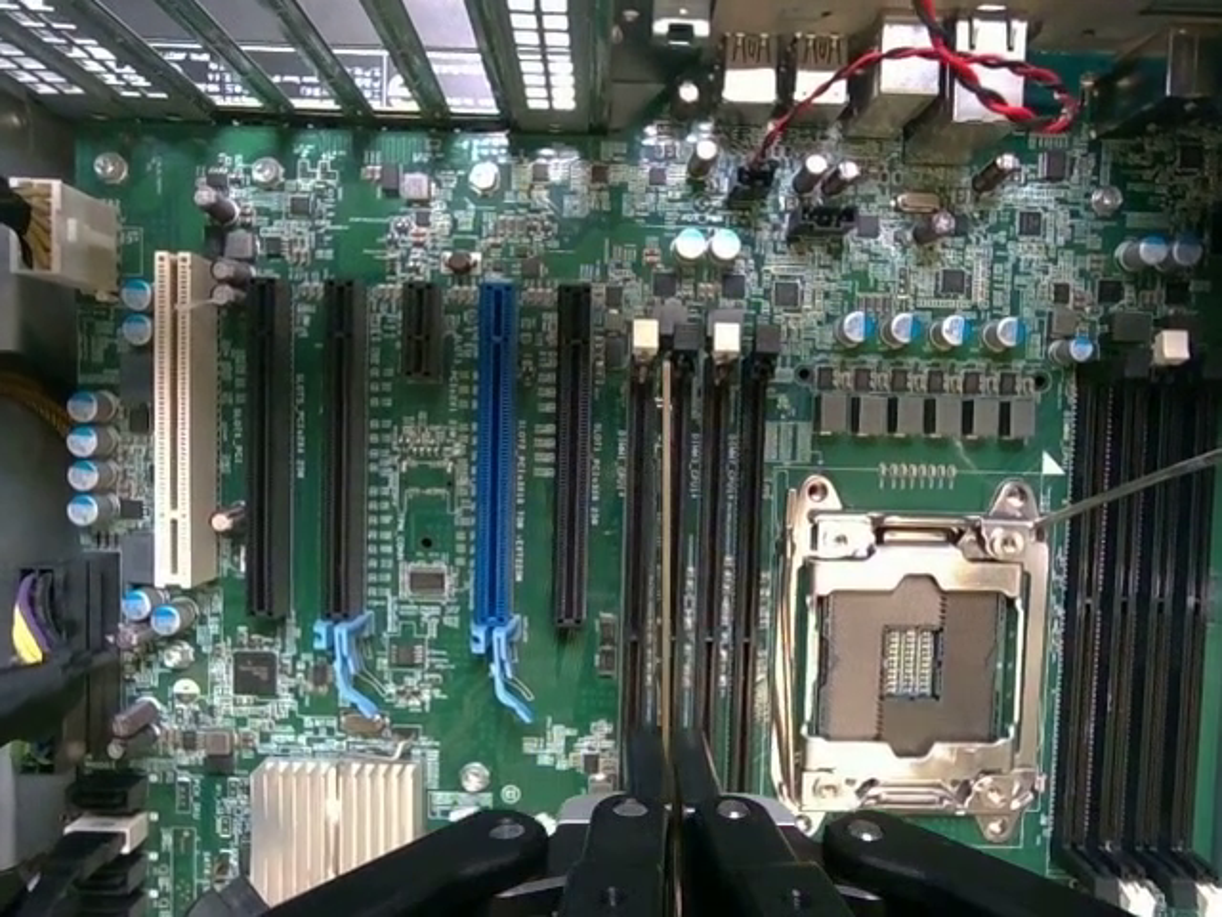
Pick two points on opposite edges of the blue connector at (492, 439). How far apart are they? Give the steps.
Actual span ≈ 10.9 cm
Endpoints: (487, 283), (502, 703)
Span in pixels = √((502 − 487)² + (703 − 283)²) = 420 px
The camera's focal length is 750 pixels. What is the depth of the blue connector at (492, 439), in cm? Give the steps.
Distance = focal length × actual span / span in pixels = 750 × 10.9 / 420 = 19.5 cm
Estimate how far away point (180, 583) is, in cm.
19.2
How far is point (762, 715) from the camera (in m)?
0.211
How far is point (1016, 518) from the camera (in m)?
0.210
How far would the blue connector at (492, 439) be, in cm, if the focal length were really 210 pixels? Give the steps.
Distance = focal length × actual span / span in pixels = 210 × 10.9 / 420 = 5.5 cm
